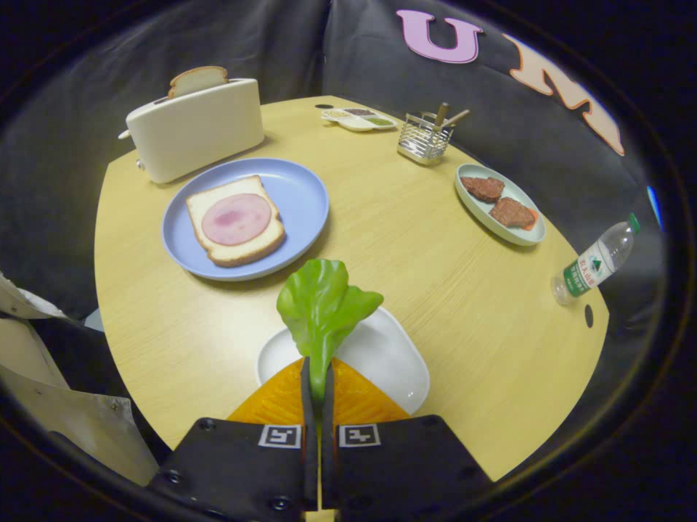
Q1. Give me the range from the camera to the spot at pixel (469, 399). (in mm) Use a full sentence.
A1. Along the camera's viewing axis, the spot at pixel (469, 399) is 185 millimeters out.

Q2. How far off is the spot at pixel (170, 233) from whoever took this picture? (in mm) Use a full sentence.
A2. The camera sees the spot at pixel (170, 233) at a depth of 226 millimeters.

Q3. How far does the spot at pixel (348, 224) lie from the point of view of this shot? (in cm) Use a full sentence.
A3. From the viewpoint of this photo, the spot at pixel (348, 224) is 30.1 centimeters away.

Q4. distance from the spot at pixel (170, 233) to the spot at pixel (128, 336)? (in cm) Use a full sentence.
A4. Going straight from the spot at pixel (170, 233) to the spot at pixel (128, 336) covers 15.1 centimeters.

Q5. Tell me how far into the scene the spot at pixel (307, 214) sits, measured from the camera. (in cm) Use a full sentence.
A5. The z-distance from the camera to the spot at pixel (307, 214) is 28.1 centimeters.

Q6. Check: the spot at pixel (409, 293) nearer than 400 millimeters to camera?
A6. Yes.

